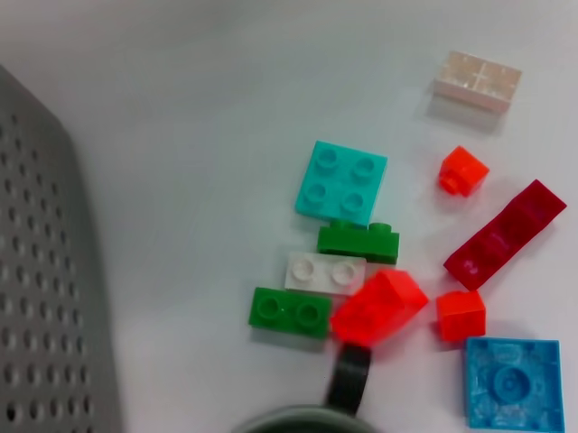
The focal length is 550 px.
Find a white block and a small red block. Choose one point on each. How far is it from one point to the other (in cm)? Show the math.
White block: at (326, 274), depth ~ 21.4 cm
Small red block: at (461, 310), depth ~ 20.0 cm
Offset in the image plane ~ 4.9 cm
Depth offset = 21.4 - 20.0 = 1.4 cm
Distance = sqrt(offset in the image plane**2 + depth offset**2) = sqrt(4.9**2 + 1.4**2) = 5.1 cm
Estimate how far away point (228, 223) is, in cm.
23.4
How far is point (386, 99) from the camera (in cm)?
23.9
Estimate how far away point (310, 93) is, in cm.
24.4
